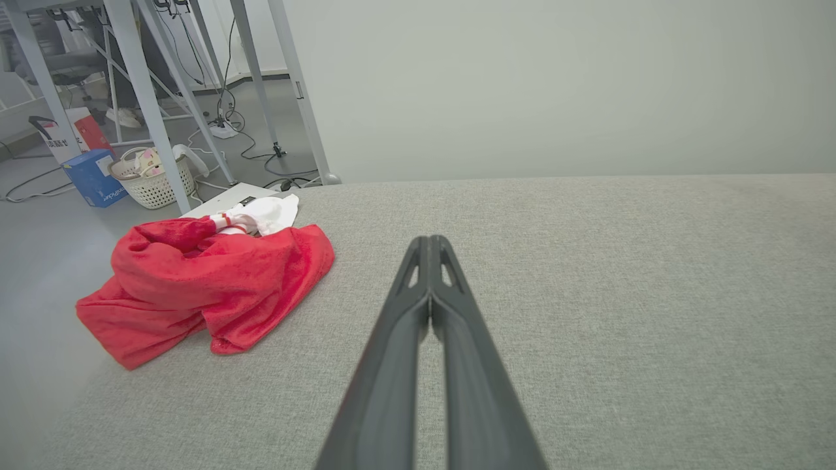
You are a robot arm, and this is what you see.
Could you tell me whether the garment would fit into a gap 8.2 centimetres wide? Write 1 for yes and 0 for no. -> 0
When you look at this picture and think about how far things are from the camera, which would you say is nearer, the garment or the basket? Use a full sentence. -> In the comparison between the garment and the basket, the closer to the camera is the garment.
